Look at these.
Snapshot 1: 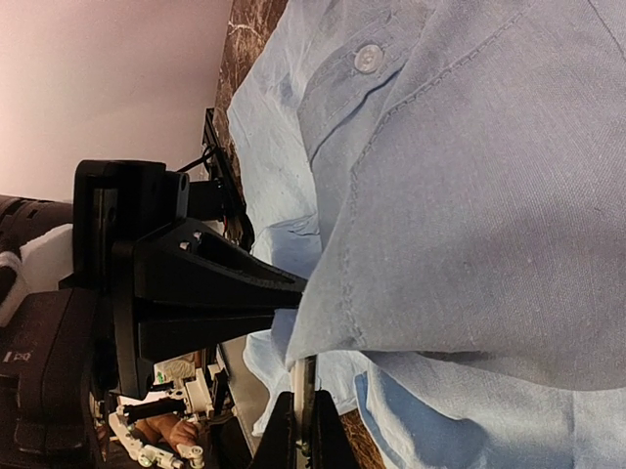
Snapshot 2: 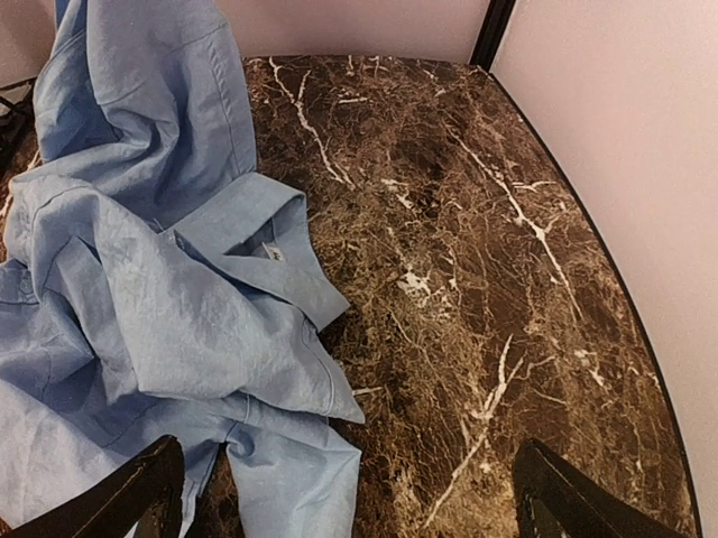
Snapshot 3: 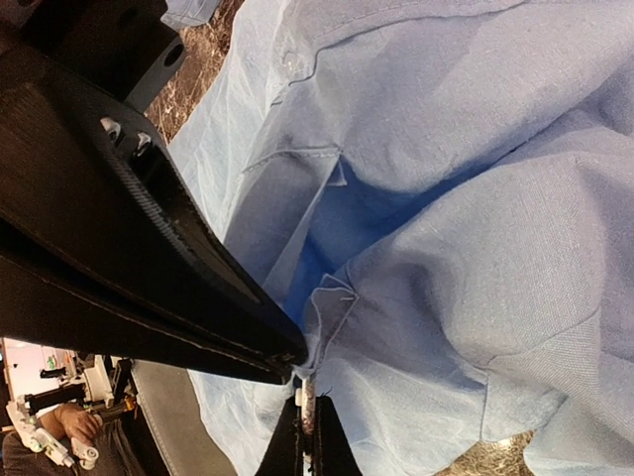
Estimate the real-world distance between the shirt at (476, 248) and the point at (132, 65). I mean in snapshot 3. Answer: around 11.1 centimetres
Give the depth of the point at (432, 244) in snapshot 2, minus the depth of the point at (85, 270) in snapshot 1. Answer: 23.9 centimetres
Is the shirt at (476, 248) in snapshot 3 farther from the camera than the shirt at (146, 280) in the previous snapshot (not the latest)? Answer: no
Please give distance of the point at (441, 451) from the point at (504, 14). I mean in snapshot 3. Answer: around 18.4 centimetres
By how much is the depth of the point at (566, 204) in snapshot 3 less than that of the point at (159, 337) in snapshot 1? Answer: 3.6 centimetres
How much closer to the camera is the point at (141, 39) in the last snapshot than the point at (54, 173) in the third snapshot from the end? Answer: 49.3 centimetres
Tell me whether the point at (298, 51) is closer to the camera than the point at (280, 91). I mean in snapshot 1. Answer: yes
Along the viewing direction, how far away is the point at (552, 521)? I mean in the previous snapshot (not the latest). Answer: around 7.3 centimetres
